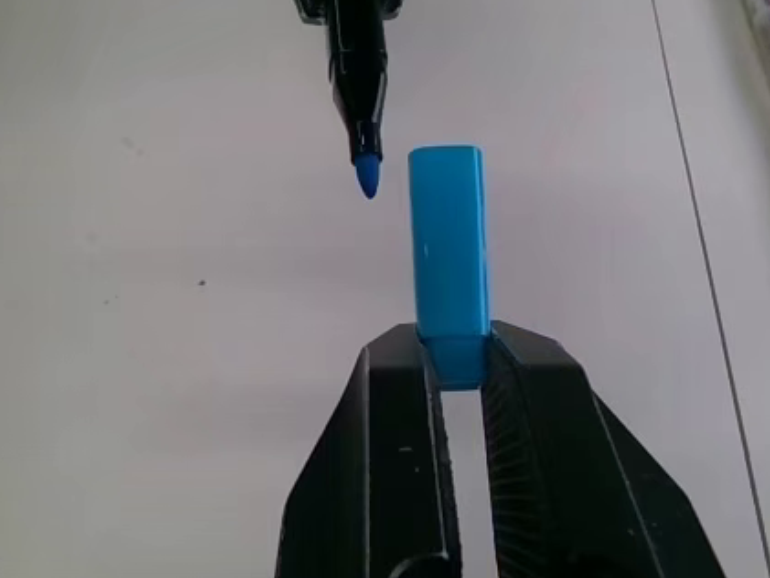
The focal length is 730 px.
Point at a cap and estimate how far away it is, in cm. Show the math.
Location: (449, 264)
Edges: (445, 145), (456, 389)
Span in pixels = sqrt((456 - 445)**2 + (389 - 145)**2) = 244 px
Actual span ~ 3.5 cm
Depth = focal length * actual span / span in pixels = 730 * 3.5 / 244 = 10.5 cm
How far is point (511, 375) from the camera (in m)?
0.080
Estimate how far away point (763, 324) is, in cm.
26.3
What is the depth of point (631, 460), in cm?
7.1
